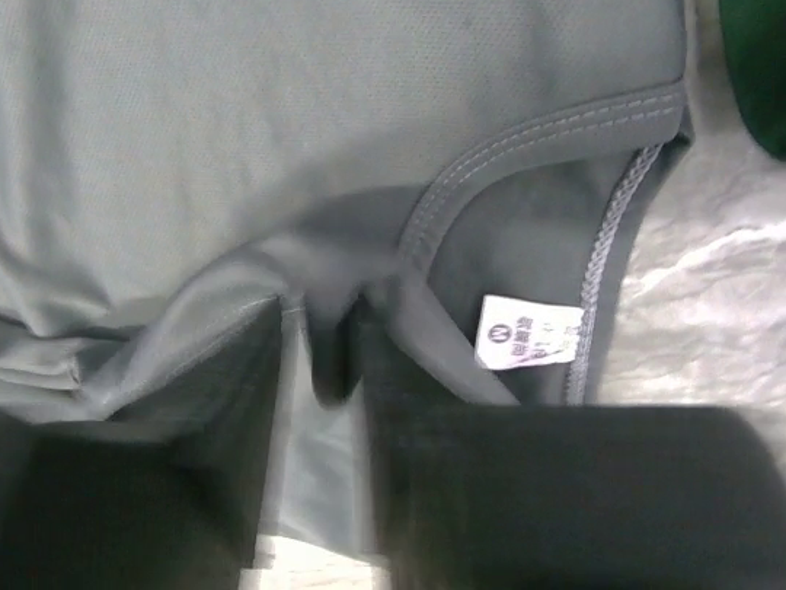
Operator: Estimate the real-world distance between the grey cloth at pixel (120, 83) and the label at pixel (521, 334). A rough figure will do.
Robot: Looks like 6 inches.
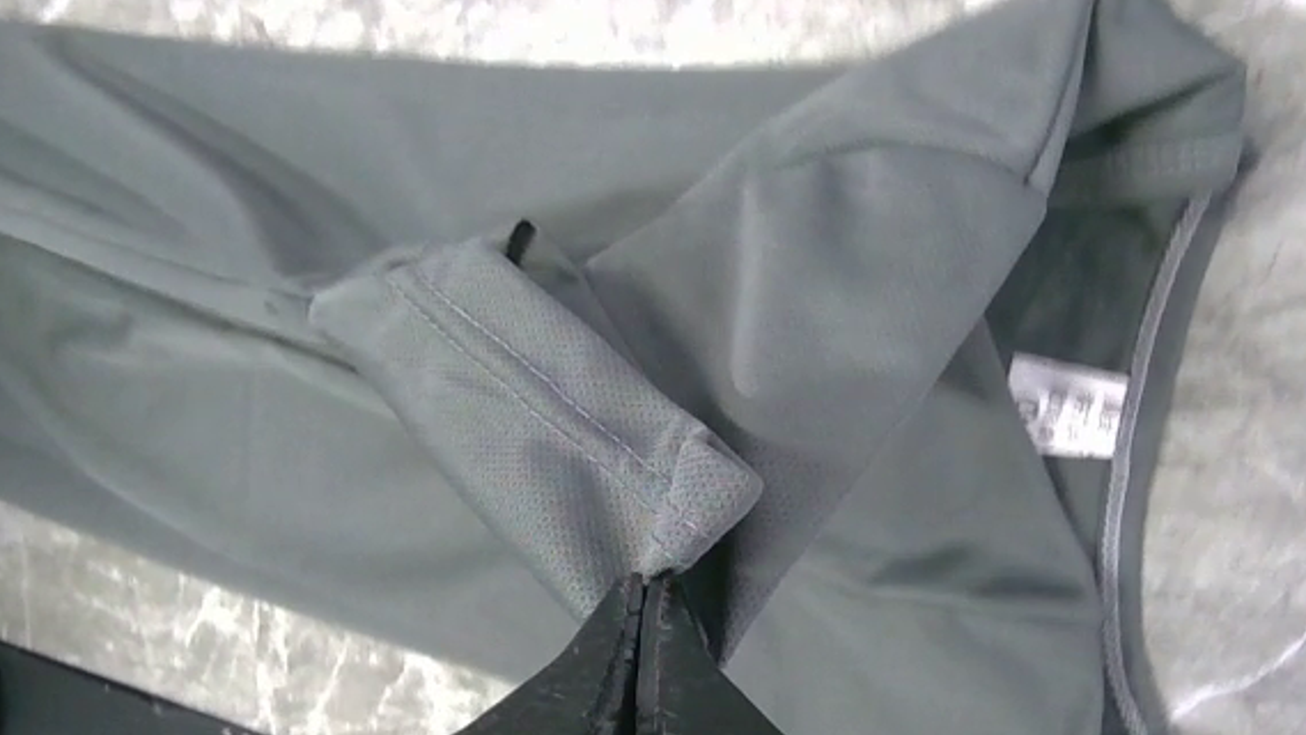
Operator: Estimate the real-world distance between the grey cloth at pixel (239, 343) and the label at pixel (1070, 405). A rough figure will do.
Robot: Looks like 11 inches.
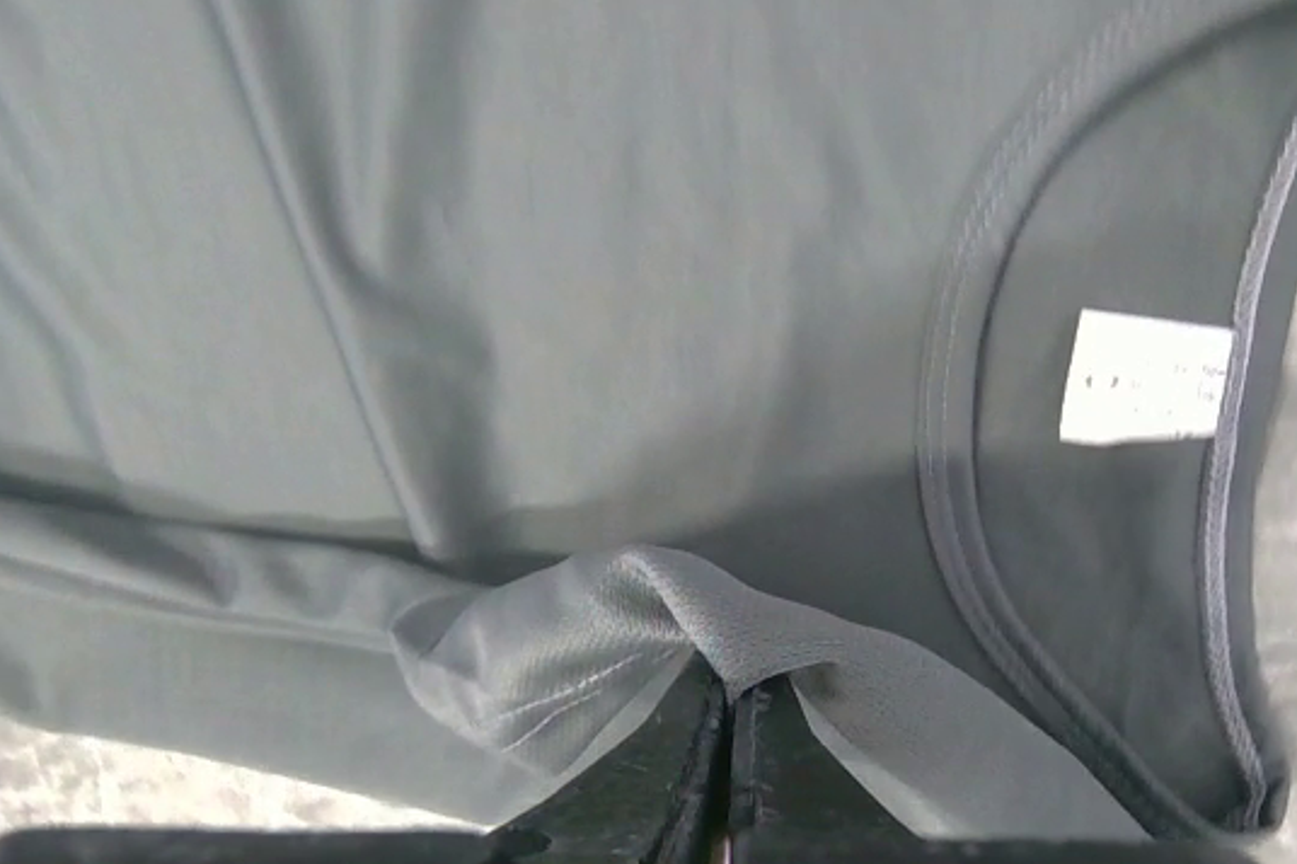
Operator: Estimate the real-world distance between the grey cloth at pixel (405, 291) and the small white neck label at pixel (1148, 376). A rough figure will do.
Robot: Looks like 7 inches.
